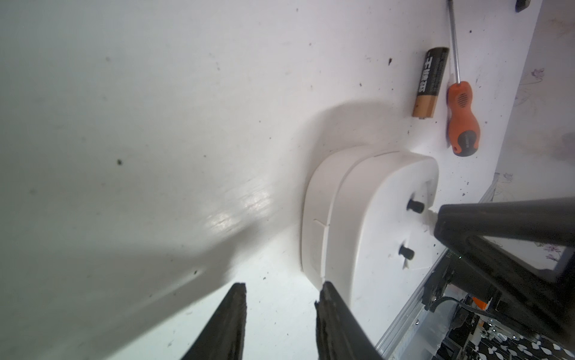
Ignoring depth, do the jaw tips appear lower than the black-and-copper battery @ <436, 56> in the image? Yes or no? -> Yes
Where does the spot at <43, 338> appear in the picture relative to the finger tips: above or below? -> Below
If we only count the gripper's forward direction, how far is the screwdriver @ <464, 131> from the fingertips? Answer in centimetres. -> 14.8 cm
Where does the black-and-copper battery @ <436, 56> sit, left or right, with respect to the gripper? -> Right
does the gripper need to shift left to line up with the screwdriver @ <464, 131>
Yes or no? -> No
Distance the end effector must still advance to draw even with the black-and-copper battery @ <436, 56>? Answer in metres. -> 0.112 m
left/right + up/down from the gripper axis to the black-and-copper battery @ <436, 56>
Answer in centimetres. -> 11.5 cm right, 9.6 cm up
